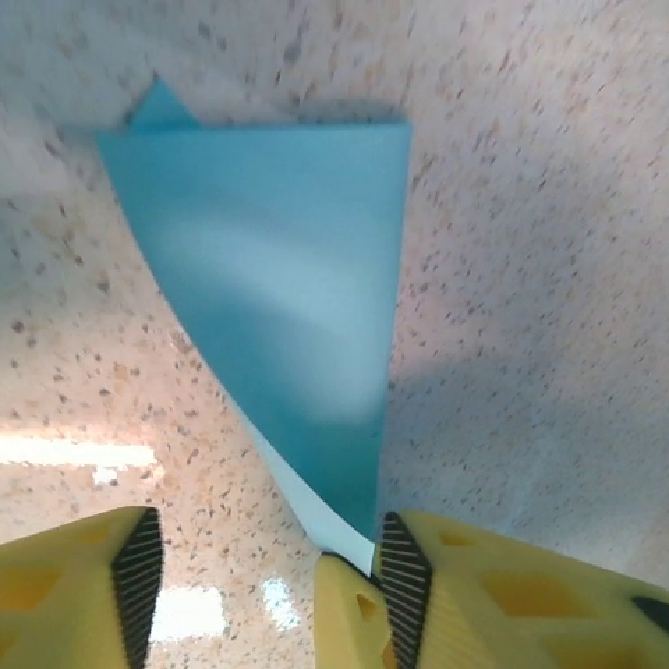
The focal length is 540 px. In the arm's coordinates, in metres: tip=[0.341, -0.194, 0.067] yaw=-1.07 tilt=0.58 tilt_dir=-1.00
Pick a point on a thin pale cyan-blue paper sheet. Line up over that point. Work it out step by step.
Thin pale cyan-blue paper sheet: at (266, 226)
Going straight down, the gripper lands at: (148, 388)
Gap right in the picture ≈ 0.034 m
Gap up in the picture ≈ 0.037 m
Picture right, in the arm's axes = (cos(yaw), sin(yaw)) = (cos(-1.07), sin(-1.07)) = (0.480, -0.877)
Picture up, in the arm's axes = (-sin(yaw), cos(yaw)) = (0.877, 0.480)
Move = gap right × picture right + gap up × picture up = 0.034 × (0.480, -0.877) + 0.037 × (0.877, 0.480) = (0.049, -0.012) m
Target = tip + move = (0.341, -0.194) + (0.049, -0.012) = (0.390, -0.206) m
Length of the move = √(0.049² + (-0.012)²) = 0.050 m
Lined up before the move (within 0.02 m)? 0.050 ≥ 0.02, so no
